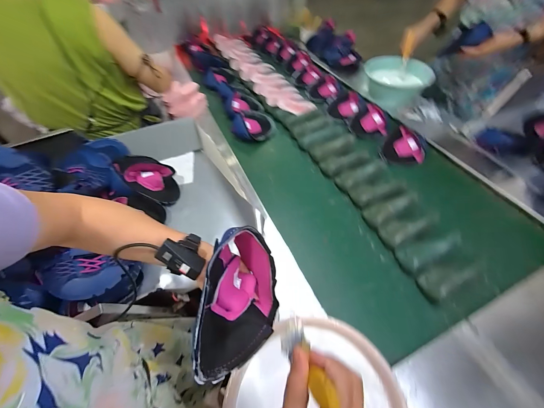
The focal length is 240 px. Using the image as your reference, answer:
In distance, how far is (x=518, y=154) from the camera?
94.7 cm

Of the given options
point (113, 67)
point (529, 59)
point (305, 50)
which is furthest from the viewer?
point (305, 50)

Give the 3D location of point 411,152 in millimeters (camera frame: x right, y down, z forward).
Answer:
(582, -214, 995)

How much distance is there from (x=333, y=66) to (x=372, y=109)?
58.7 cm

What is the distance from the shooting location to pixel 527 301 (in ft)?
2.290

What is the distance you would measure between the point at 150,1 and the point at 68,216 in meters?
1.826

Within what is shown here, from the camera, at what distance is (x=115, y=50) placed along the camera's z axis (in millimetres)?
812

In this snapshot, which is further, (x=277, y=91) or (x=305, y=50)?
(x=305, y=50)

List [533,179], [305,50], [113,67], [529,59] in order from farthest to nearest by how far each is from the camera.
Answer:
[305,50], [529,59], [533,179], [113,67]

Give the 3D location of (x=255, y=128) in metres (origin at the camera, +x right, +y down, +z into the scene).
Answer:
(-0.076, -0.352, 1.108)

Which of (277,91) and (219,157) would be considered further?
(277,91)

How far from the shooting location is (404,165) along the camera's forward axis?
97.0 cm

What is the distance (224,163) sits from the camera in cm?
85.2

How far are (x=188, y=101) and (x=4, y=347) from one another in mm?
1240

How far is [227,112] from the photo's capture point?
4.080ft

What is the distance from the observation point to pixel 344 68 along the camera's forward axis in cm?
151.0

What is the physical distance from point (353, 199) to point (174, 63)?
1528 mm

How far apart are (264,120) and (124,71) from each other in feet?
1.929

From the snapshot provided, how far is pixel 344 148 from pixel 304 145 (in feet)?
0.562

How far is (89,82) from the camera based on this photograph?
78.5cm

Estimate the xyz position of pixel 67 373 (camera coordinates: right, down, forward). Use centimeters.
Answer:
(-17.5, 14.5, 20.4)

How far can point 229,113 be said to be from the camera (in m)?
1.234

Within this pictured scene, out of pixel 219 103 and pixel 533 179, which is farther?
pixel 219 103
